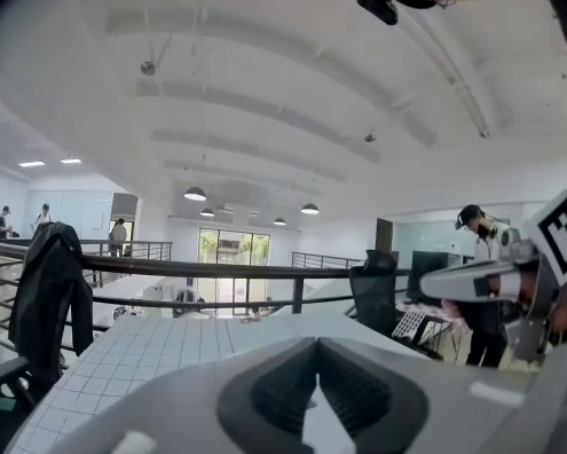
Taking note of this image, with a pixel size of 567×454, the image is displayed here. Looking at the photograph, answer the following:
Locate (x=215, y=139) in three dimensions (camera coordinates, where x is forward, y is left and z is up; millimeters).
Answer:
(3531, 1460, 1875)

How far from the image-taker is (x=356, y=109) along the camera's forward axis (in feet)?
8.09

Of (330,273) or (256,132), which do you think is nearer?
(330,273)

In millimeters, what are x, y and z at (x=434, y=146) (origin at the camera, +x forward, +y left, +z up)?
(2445, -2768, 1665)

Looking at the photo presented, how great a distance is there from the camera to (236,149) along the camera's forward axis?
3.69 meters

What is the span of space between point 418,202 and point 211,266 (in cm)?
340.4

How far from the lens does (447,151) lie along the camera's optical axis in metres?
2.24

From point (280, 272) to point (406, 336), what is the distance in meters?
0.95

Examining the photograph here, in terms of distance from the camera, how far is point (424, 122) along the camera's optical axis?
6.973 feet

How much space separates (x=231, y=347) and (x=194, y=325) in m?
0.25

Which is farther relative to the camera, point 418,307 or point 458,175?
point 458,175

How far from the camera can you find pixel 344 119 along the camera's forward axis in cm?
275.8

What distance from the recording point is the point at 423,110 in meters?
1.94

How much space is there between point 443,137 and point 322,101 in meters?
2.26

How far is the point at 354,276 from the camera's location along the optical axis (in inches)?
38.48

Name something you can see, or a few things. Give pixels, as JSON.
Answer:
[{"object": "tabletop", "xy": [138, 354]}]

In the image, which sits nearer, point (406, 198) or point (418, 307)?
point (418, 307)

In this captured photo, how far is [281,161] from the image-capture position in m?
4.05
